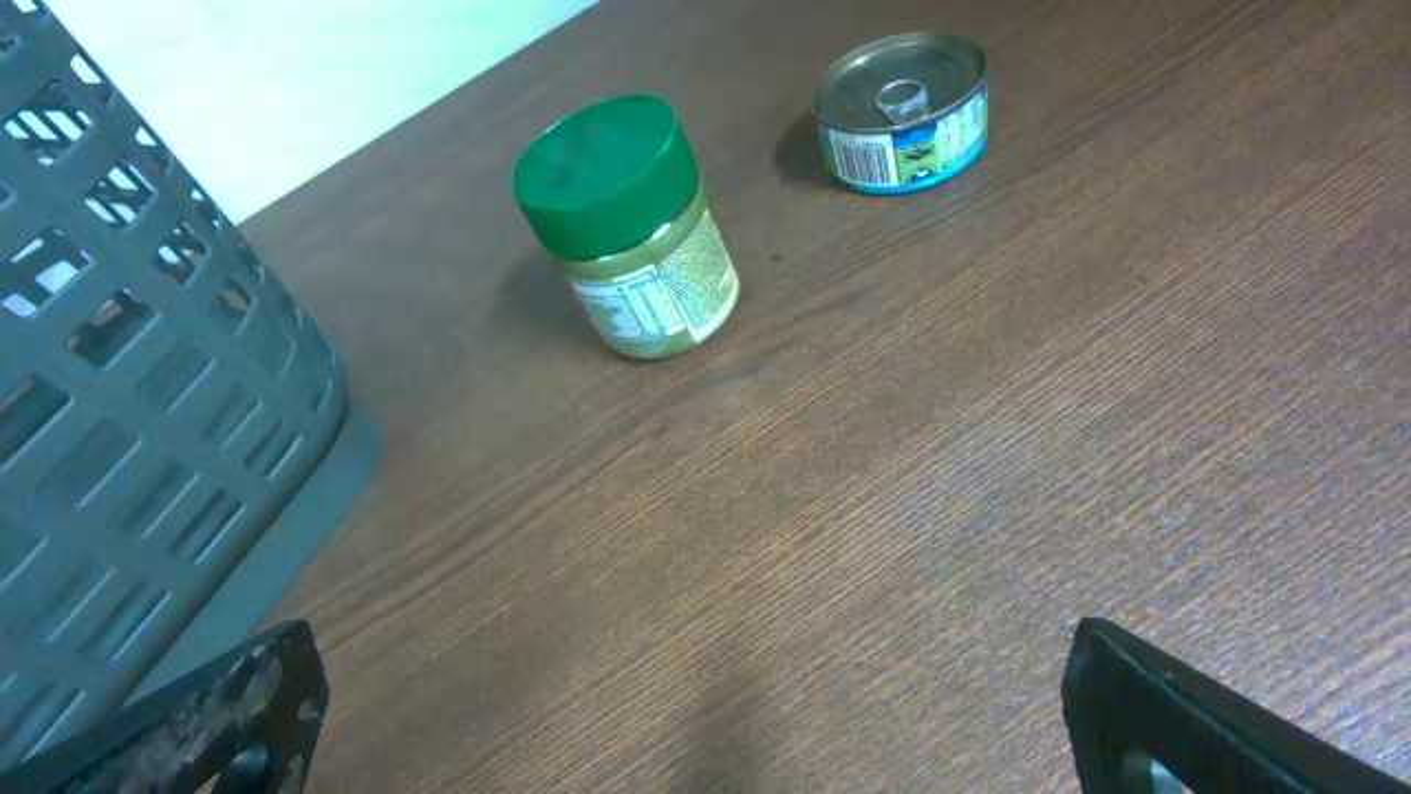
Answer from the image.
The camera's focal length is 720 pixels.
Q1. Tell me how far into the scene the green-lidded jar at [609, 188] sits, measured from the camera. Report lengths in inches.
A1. 9.5 inches

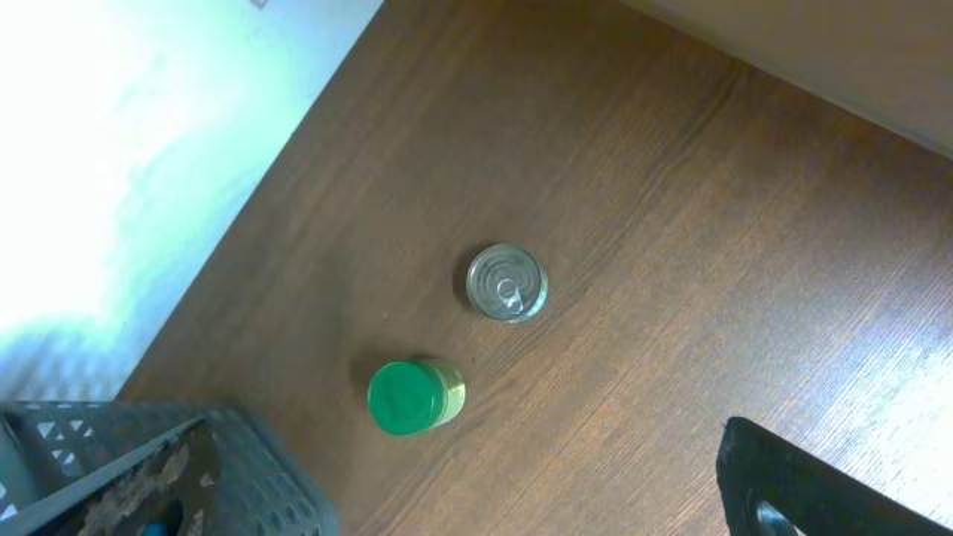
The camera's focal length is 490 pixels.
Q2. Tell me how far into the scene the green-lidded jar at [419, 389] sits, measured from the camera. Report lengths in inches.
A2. 16.6 inches

